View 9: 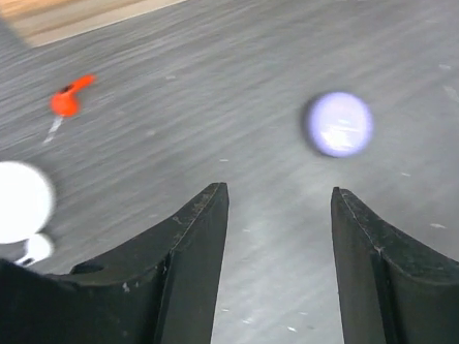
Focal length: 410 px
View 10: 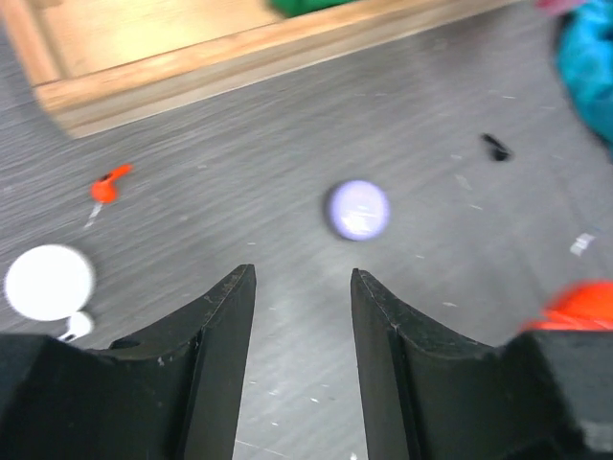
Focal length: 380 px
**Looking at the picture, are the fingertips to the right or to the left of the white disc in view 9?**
Right.

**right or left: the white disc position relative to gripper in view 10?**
Left.

